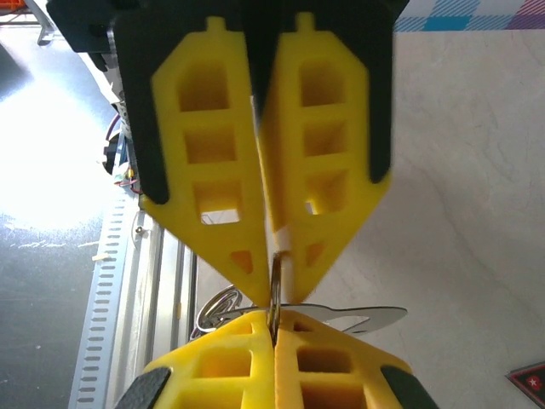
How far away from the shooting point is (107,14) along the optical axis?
0.277ft

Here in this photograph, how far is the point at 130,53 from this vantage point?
6.4 centimetres

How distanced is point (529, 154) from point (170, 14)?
626 millimetres

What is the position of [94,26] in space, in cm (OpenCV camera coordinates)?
(-4.7, -4.8, 8.9)

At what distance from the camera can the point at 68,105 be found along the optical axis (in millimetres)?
555

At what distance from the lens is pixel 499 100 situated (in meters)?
0.56

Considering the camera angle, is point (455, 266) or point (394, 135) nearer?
point (455, 266)

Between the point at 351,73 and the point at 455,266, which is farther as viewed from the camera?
the point at 455,266

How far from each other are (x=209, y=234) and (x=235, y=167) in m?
0.02

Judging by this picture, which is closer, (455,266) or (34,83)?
(455,266)

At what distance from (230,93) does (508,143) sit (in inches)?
23.96

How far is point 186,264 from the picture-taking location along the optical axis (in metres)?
0.45

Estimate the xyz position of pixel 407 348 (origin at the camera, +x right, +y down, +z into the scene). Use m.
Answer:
(0.170, 0.174, 0.406)

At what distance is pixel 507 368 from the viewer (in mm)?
396

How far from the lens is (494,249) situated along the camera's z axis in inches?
17.97

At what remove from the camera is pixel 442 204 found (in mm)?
484

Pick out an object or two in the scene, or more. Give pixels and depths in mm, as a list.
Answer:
- red-and-black tag (530, 381): 386 mm
